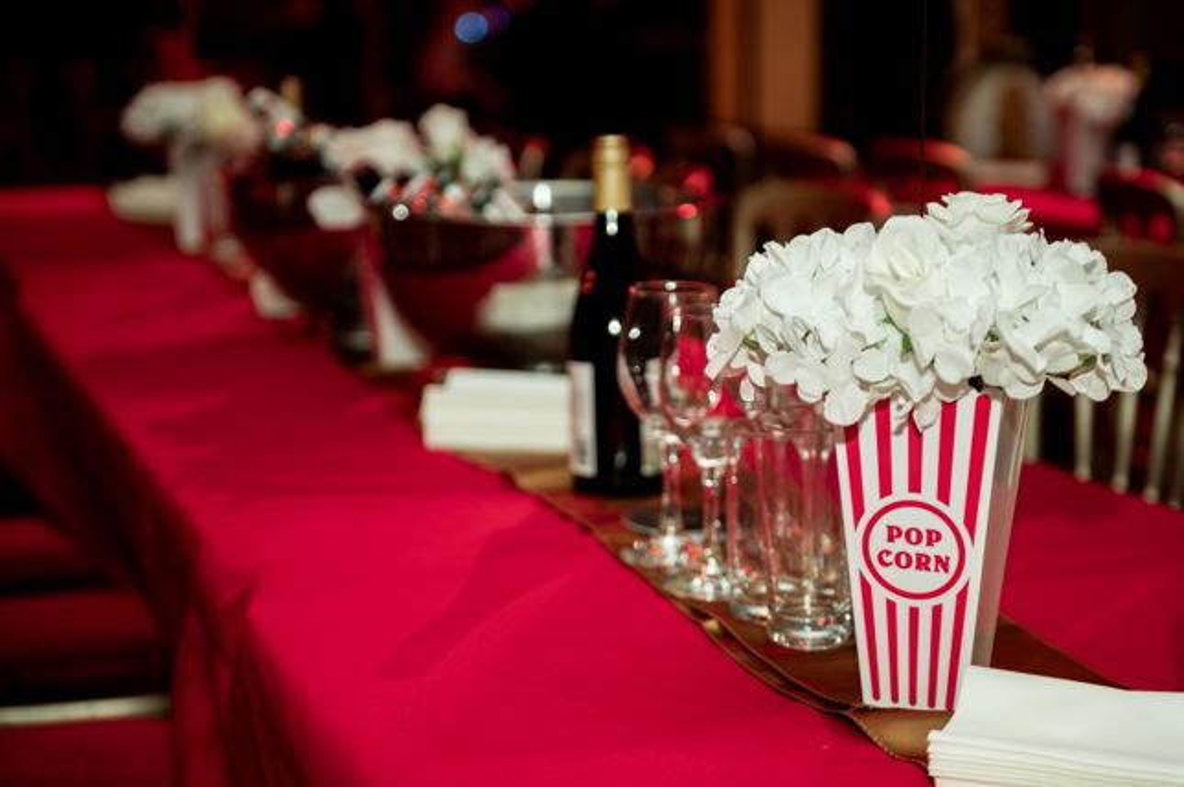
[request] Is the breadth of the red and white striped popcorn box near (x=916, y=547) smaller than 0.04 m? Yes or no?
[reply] no
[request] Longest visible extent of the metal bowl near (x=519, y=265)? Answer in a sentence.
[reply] It's about 0.32 m long.
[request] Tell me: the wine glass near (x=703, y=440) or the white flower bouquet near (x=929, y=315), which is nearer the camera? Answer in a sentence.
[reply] That's the white flower bouquet.
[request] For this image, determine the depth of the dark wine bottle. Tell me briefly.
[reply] Looks like 2.01 m.
